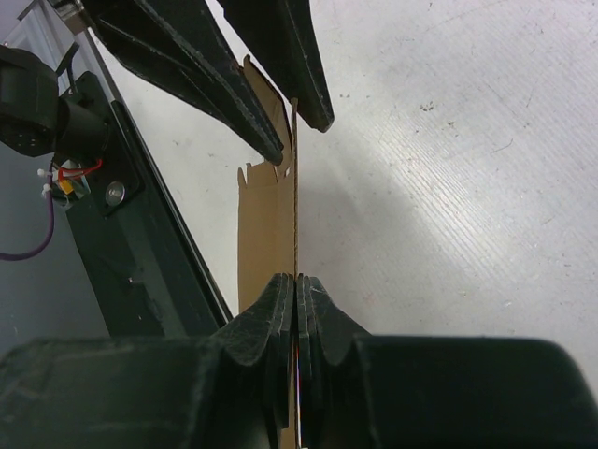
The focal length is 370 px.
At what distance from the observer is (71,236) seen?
0.467 metres

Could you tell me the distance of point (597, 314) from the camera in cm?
26.3

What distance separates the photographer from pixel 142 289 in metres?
0.412

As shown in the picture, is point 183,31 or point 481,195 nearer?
point 183,31

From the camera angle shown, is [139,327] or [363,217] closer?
[363,217]

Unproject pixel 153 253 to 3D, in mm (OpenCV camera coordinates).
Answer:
(-162, 35, 415)

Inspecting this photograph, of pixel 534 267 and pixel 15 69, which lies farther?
pixel 15 69

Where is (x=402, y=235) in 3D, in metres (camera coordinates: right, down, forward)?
(0.091, 0.010, 0.320)

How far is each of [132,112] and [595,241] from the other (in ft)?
1.615

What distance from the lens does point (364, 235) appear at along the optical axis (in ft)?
1.089

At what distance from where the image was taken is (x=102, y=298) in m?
0.431

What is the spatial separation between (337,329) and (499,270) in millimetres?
254

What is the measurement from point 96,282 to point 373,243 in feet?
1.088

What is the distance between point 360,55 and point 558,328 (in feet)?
0.949

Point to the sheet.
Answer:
[266,243]

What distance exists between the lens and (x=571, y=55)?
0.292 meters

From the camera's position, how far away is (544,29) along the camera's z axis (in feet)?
0.989

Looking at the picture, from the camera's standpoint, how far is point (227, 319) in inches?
14.63
